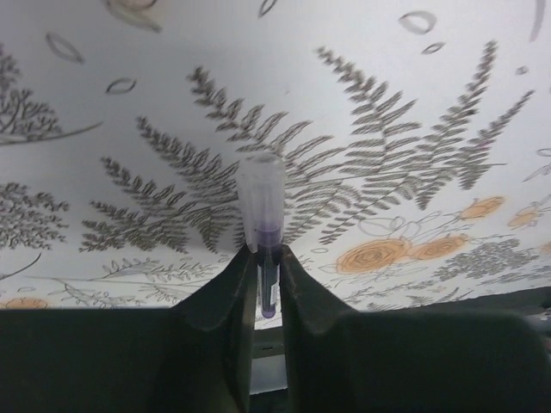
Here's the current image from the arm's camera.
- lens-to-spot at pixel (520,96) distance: 9.8 centimeters.
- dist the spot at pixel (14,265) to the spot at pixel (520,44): 17.8 centimeters.
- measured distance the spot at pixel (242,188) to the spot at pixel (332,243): 6.4 centimeters.
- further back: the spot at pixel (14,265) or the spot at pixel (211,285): The spot at pixel (14,265).
